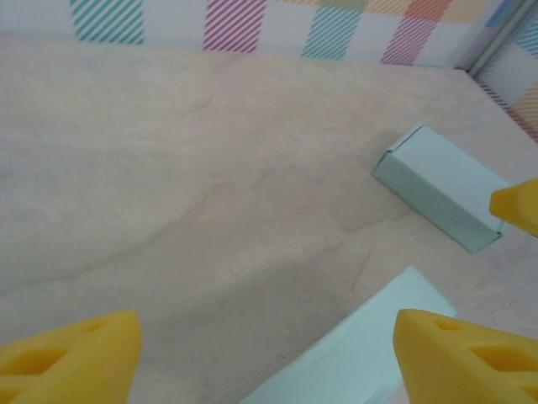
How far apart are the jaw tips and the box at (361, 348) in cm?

10.6

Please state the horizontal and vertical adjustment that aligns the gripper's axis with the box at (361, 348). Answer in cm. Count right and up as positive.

(5.2, -7.5)

